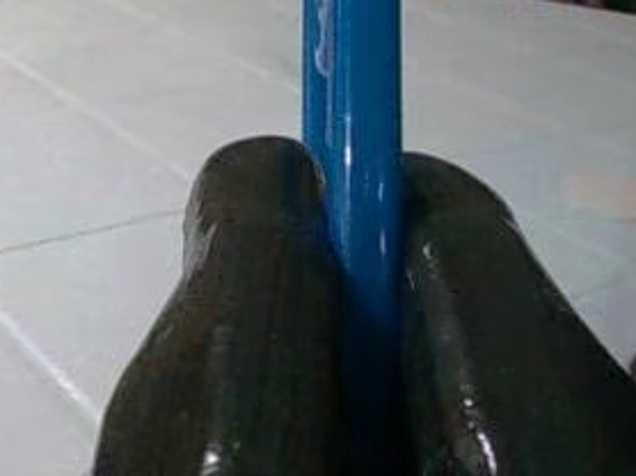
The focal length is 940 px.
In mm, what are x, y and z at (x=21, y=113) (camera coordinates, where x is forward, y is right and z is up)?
(445, -145, 61)

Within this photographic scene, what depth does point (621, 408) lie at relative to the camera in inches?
2.52

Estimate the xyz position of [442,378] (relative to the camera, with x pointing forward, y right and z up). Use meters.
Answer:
(0.065, 0.008, -0.009)

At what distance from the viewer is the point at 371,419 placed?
73 mm

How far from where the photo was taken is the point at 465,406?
0.063 m

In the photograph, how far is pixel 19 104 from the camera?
453 millimetres

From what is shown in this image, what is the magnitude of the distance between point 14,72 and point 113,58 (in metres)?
0.063

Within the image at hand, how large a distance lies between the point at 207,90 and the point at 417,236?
44.2 centimetres

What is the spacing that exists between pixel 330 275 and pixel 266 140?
2.2 cm

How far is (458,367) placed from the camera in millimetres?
65

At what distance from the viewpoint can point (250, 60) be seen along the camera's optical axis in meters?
0.560

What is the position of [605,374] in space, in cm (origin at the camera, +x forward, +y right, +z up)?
(6.6, 2.0, -0.9)

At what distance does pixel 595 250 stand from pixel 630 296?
0.036 m

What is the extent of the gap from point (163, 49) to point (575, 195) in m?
0.257

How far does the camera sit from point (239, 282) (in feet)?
0.228

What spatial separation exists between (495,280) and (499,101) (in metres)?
0.506

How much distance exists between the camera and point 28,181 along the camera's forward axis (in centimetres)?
38.9

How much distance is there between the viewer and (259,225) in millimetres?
75
